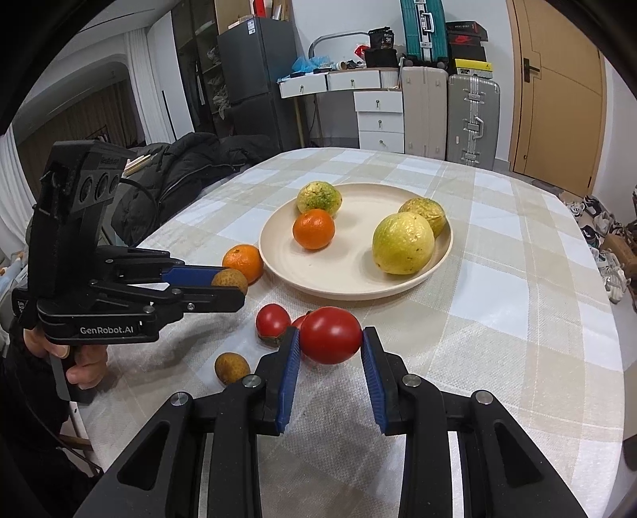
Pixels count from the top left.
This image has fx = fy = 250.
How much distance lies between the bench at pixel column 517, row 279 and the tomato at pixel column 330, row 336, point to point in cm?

Around 20.7 cm.

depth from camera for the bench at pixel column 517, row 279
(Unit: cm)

Around 19.3 cm.

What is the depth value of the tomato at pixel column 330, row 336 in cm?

Around 11.1 cm.

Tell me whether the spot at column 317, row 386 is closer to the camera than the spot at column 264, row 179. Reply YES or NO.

YES.

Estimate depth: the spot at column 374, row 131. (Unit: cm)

Around 150.5 cm.

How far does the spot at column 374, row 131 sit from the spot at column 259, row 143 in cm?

Around 100.8 cm.

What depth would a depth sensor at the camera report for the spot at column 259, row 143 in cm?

Around 86.0 cm.

